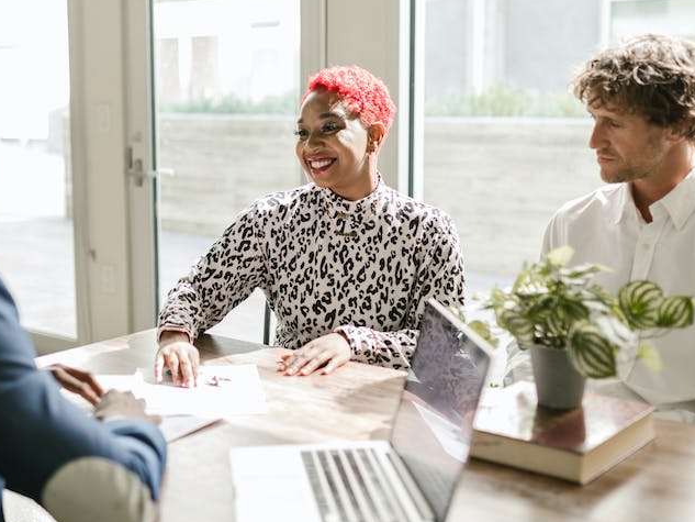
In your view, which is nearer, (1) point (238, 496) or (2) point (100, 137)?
(1) point (238, 496)

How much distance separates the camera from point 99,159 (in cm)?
386

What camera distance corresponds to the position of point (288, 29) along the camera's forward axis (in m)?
3.24

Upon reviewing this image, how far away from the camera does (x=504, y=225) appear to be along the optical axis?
3.11 meters

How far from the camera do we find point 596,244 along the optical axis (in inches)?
78.6

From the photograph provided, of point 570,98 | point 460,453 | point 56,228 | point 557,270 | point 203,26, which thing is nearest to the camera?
point 460,453

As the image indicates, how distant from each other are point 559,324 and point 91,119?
2946mm

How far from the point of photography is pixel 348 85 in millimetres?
2146

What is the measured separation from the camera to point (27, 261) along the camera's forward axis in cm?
448

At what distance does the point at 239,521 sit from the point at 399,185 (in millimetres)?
2014

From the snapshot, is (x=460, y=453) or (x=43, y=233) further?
(x=43, y=233)

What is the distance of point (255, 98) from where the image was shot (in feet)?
11.2

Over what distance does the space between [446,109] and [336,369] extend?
4.91 feet

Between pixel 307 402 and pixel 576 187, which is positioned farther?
pixel 576 187

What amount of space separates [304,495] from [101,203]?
2.92m

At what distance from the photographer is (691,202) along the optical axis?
1868 mm

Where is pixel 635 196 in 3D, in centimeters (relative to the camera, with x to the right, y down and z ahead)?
(58, -13, 197)

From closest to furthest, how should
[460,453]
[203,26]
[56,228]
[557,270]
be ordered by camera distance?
[460,453] → [557,270] → [203,26] → [56,228]

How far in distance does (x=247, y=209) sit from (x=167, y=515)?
3.61 feet

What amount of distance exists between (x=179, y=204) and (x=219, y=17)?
2.45 ft

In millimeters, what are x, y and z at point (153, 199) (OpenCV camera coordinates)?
(-771, -244, 3733)

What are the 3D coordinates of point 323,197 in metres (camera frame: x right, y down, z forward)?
(-0.05, -0.14, 2.15)

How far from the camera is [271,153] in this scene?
3425mm
